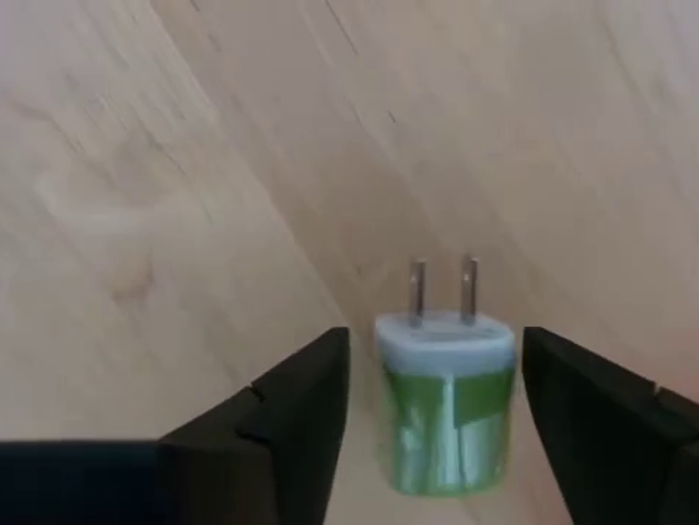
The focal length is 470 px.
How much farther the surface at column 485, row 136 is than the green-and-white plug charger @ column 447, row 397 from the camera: 0.026 meters.
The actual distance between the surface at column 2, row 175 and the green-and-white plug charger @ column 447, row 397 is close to 0.118 meters.
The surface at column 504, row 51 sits 0.121 meters from the camera.
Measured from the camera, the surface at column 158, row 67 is 0.119 meters away.
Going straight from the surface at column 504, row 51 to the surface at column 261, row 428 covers 0.109 meters.
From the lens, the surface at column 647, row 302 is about 0.128 meters away.
